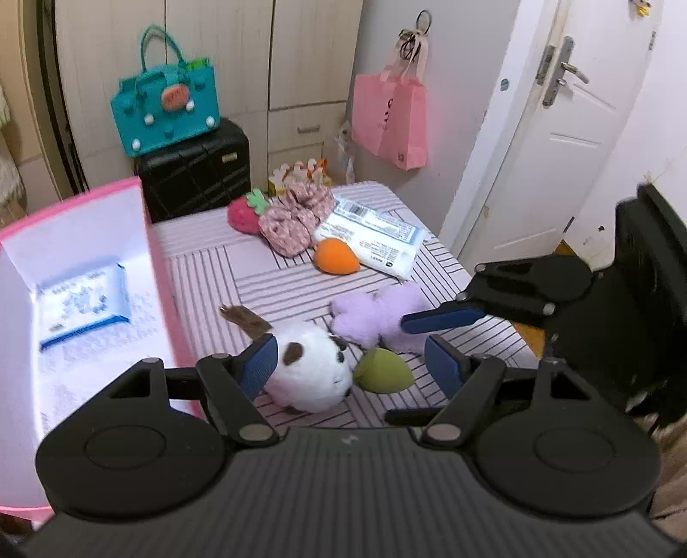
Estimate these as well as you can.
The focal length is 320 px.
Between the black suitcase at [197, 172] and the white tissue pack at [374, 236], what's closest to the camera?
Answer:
The white tissue pack
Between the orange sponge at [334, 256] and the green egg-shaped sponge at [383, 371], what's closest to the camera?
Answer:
The green egg-shaped sponge
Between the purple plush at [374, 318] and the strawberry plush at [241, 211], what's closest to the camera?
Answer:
The purple plush
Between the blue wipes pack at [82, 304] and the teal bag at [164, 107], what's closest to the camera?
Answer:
The blue wipes pack
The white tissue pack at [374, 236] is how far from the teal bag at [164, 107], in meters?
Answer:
0.692 m
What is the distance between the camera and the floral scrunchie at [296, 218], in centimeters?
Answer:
38.8 cm
